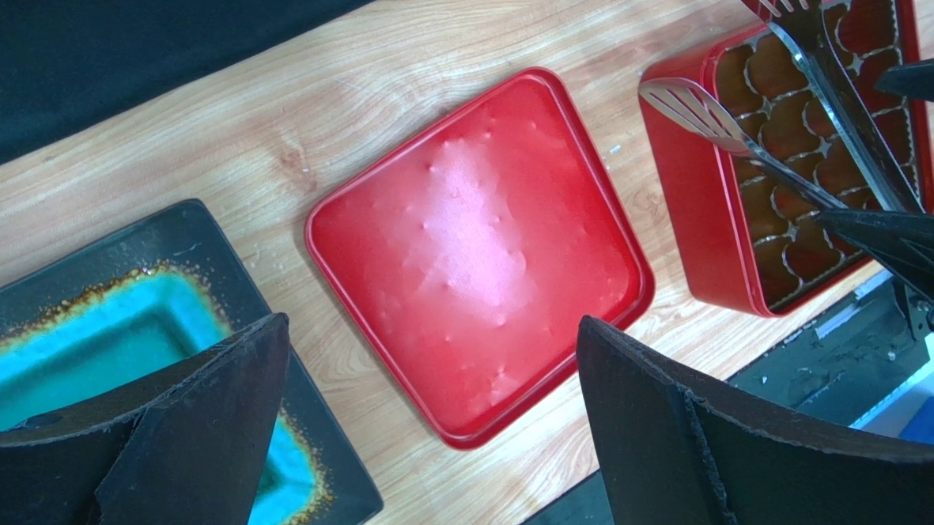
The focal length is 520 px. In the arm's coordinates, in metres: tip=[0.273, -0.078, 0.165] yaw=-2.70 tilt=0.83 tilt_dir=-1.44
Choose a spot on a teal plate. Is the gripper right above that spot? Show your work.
Teal plate: pixel (148, 296)
Where the gripper would land: (348, 271)
Gap right in the image ≈ -0.101 m
Gap up in the image ≈ -0.008 m
Image right, in the arm's axes = (cos(yaw), sin(yaw)) = (cos(-2.70), sin(-2.70)) = (-0.904, -0.427)
Image up, in the arm's axes = (-sin(yaw), cos(yaw)) = (0.427, -0.904)
Move = gap right × image right + gap up × image up = -0.101 × (-0.904, -0.427) + (-0.008) × (0.427, -0.904) = (0.088, 0.050) m
Goal = tip + move = (0.273, -0.078) + (0.088, 0.050) = (0.361, -0.028) m
Length of the move = √(0.088² + 0.050²) = 0.101 m
Lined up (within 0.02 m)? 0.101 ≥ 0.02, so no
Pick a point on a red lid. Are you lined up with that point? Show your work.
Red lid: pixel (471, 241)
Where the gripper would land: (348, 271)
Gap right in the image ≈ 0.077 m
Gap up in the image ≈ 0.017 m
Image right, in the arm's axes = (cos(yaw), sin(yaw)) = (cos(-2.70), sin(-2.70)) = (-0.904, -0.427)
Image up, in the arm's axes = (-sin(yaw), cos(yaw)) = (0.427, -0.904)
Move = gap right × image right + gap up × image up = 0.077 × (-0.904, -0.427) + 0.017 × (0.427, -0.904) = (-0.062, -0.048) m
Goal = tip + move = (0.273, -0.078) + (-0.062, -0.048) = (0.211, -0.126) m
Length of the move = √((-0.062)² + (-0.048)²) = 0.078 m
Lined up (within 0.02 m)? 0.078 ≥ 0.02, so no
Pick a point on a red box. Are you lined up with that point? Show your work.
Red box: pixel (746, 262)
Where the gripper would land: (348, 271)
Gap right in the image ≈ 0.248 m
Gap up in the image ≈ 0.005 m
Image right, in the arm's axes = (cos(yaw), sin(yaw)) = (cos(-2.70), sin(-2.70)) = (-0.904, -0.427)
Image up, in the arm's axes = (-sin(yaw), cos(yaw)) = (0.427, -0.904)
Move = gap right × image right + gap up × image up = 0.248 × (-0.904, -0.427) + 0.005 × (0.427, -0.904) = (-0.222, -0.110) m
Goal = tip + move = (0.273, -0.078) + (-0.222, -0.110) = (0.051, -0.188) m
Length of the move = √((-0.222)² + (-0.110)²) = 0.248 m
Lined up (within 0.02 m)? 0.248 ≥ 0.02, so no
